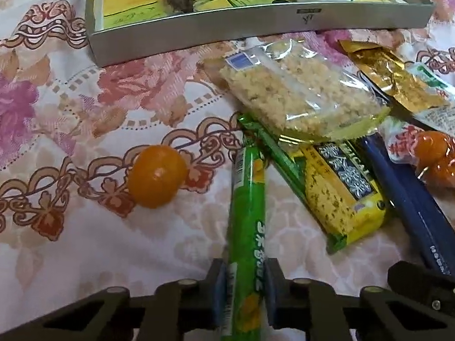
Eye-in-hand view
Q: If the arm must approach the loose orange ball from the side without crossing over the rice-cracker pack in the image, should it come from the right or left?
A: left
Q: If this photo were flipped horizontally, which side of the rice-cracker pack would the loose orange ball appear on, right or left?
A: right
